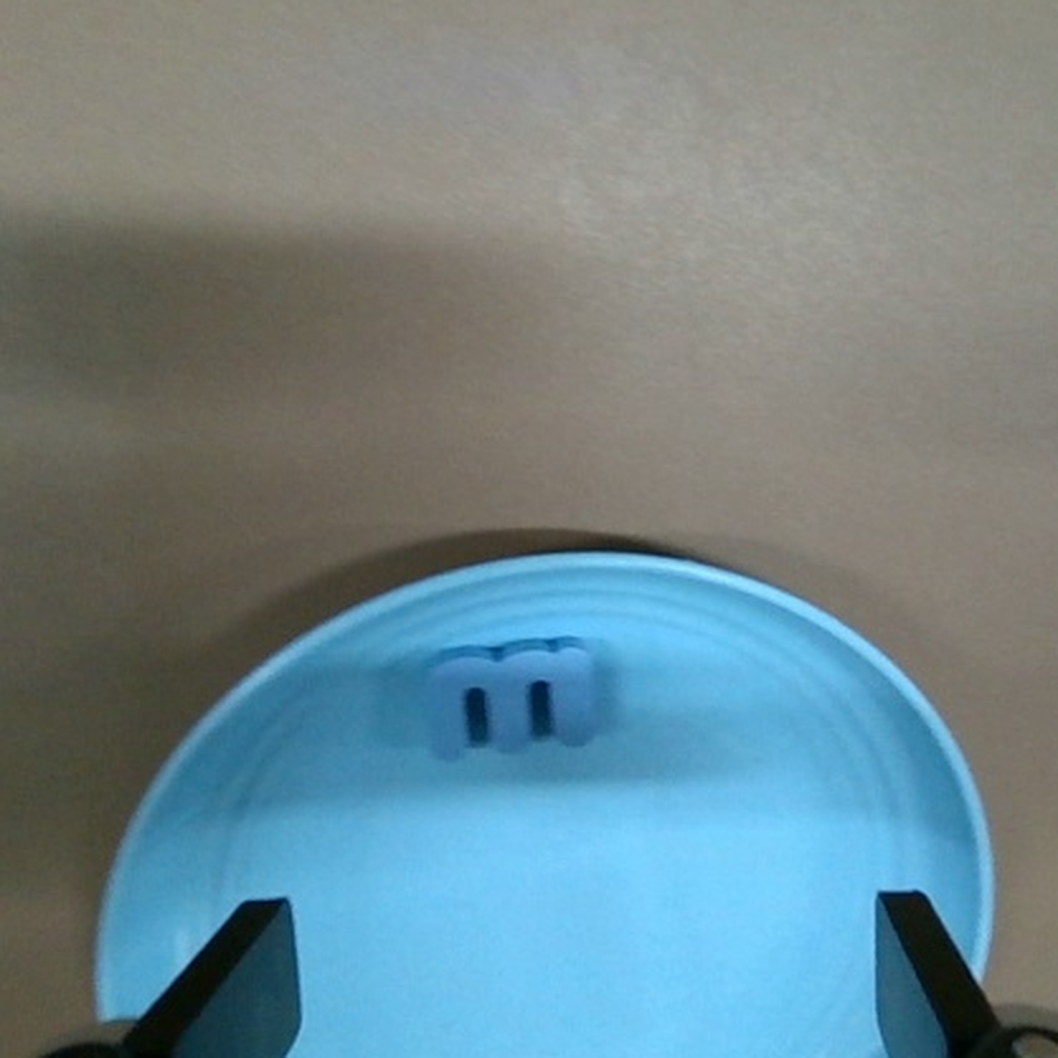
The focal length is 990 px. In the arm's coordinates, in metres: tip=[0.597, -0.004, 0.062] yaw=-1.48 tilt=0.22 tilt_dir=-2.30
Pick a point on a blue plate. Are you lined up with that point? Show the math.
Blue plate: at (600, 945)
Going straight down, the gripper lands at: (561, 745)
Error right in the image: about 0.007 m
Error up in the image: about -0.055 m
Image right, in the arm's axes = (cos(yaw), sin(yaw)) = (cos(-1.48), sin(-1.48)) = (0.091, -0.996)
Image up, in the arm's axes = (-sin(yaw), cos(yaw)) = (0.996, 0.091)
Move = error right * image right + error up * image up = 0.007 * (0.091, -0.996) + (-0.055) * (0.996, 0.091) = (-0.054, -0.012) m
New position = tip + move = (0.597, -0.004) + (-0.054, -0.012) = (0.543, -0.016) m
Distance to move = sqrt((-0.054)^2 + (-0.012)^2) = 0.055 m
Lined up (within 0.02 m)? 0.055 >= 0.02, so no
